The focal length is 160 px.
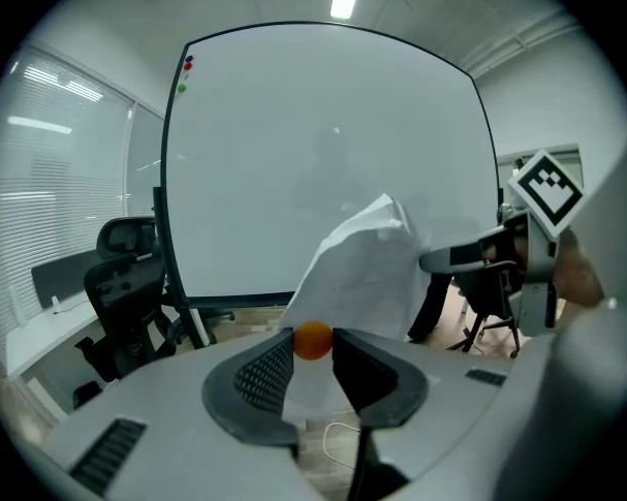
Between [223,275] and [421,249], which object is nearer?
[421,249]

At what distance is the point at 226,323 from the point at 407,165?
190.3cm

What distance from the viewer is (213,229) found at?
0.334m

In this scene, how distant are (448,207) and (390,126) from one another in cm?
29.0

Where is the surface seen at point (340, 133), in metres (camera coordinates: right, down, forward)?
(0.064, -0.279, 0.320)

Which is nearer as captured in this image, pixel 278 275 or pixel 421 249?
pixel 421 249

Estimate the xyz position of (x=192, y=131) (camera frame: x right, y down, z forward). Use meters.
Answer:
(-0.306, -0.305, 0.279)

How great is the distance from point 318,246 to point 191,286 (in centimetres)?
36.0

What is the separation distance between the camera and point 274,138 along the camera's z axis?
0.308 metres

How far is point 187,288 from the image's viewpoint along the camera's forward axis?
13.91 inches

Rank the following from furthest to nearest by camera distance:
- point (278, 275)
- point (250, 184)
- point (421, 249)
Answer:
point (278, 275) → point (250, 184) → point (421, 249)

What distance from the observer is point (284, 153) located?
31.5 cm

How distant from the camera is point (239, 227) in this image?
0.339m

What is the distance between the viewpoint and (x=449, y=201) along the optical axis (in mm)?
380

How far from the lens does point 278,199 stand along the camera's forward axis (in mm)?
337

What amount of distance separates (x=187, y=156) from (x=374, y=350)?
503 mm

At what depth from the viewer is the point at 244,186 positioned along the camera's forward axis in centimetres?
32.3

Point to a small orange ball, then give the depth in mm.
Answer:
(312,340), 103 mm
